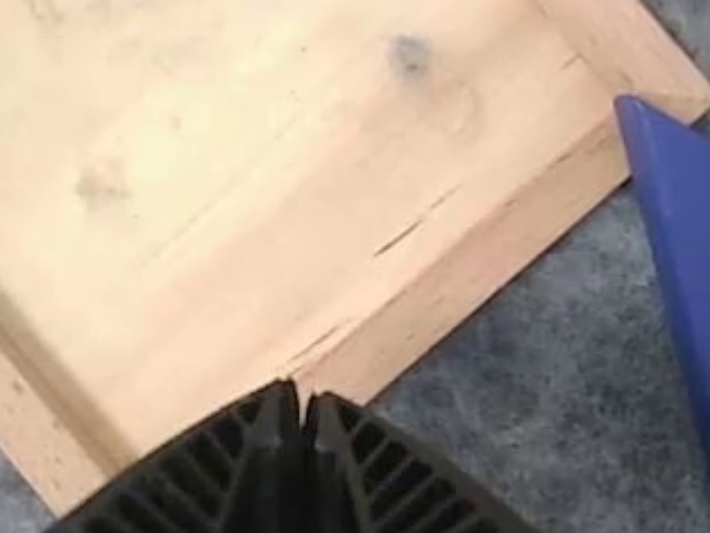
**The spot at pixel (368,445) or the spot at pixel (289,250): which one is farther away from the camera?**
the spot at pixel (289,250)

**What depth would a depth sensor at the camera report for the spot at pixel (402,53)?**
172 millimeters

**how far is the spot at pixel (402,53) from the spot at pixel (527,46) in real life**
21 millimeters

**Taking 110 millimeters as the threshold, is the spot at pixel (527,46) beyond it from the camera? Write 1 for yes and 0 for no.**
1

